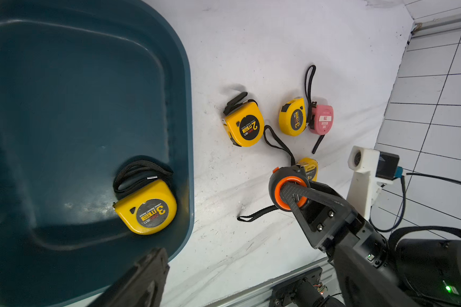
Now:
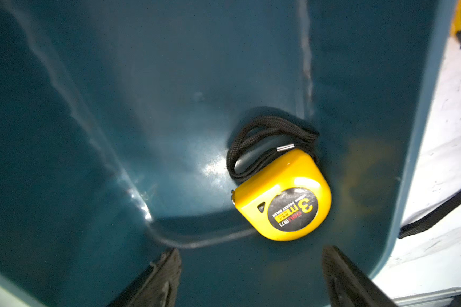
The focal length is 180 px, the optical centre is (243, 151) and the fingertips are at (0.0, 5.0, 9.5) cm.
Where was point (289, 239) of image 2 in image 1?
[150, 233]
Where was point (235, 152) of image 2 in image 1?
[120, 178]
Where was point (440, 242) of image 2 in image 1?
[253, 243]
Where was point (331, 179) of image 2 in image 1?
[177, 196]
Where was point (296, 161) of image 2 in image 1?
[157, 185]
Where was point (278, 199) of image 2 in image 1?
[144, 205]
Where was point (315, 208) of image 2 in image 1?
[166, 212]
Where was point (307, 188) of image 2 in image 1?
[162, 199]
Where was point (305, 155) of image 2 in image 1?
[163, 182]
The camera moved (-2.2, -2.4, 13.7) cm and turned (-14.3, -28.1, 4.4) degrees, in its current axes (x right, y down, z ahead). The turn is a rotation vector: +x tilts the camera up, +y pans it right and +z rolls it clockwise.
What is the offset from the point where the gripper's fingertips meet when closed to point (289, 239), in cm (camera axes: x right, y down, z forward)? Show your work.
In image 1: (150, 233)
Lens distortion: small
Without the rotation = (150, 233) rotated by (14.3, 28.1, -4.4) degrees = (252, 180)
Disparity in y = 180 − 239 = -59 px
Pixels from centre = 180 − 151 = 29 px
Depth = (focal length × move down − pixels from centre × move ahead) ÷ disparity = (180 × (-2.4) − 29 × 13.7) ÷ (-59) = (-432 − 397.3) ÷ (-59) = -829.3 ÷ (-59) = 14.1 cm
Right of the camera ≈ 3.6 cm
Down from the camera ≈ 6.4 cm
From the fingertips = (right, down, depth) − fingertips = (3.6, 6.4, 14.1) − (0.0, 5.0, 9.5) = (3.6, 1.4, 4.6) cm
Is that point where the fingertips would close? no
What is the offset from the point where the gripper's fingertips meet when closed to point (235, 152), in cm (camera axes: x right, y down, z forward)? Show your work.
In image 1: (120, 178)
Lens distortion: small, but non-square pixels can throw off triangulation
Depth ≈ 12.4 cm
Right of the camera = (x − centre x) × depth ÷ focal length = (235 − 243) × 12.4 ÷ 180 = -0.6 cm
Down from the camera = (y − centre y) × depth ÷ focal length = (152 − 151) × 12.4 ÷ 180 = 0.1 cm
From the fingertips = (right, down, depth) − fingertips = (-0.6, 0.1, 12.4) − (0.0, 5.0, 9.5) = (-0.6, -4.9, 2.9) cm
Is that point where the fingertips would close? no
